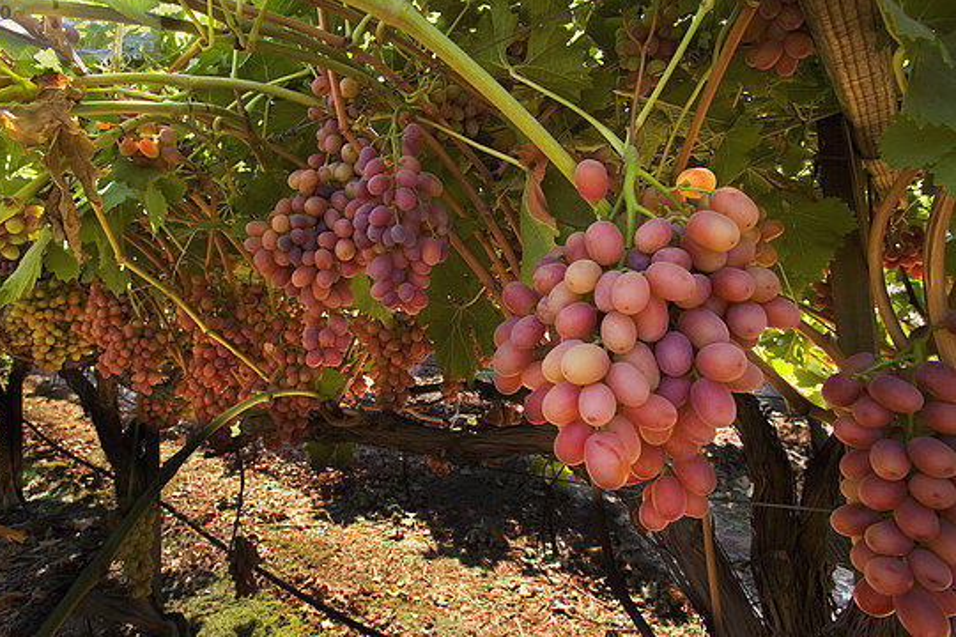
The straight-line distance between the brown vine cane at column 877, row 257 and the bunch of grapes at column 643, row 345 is 44.9 centimetres.
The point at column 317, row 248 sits 67.9 centimetres from the camera.
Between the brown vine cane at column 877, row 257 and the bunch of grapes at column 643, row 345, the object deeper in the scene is the brown vine cane.
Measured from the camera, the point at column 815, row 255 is 84.5 centimetres away.
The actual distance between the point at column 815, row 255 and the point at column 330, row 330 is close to 56.9 centimetres.
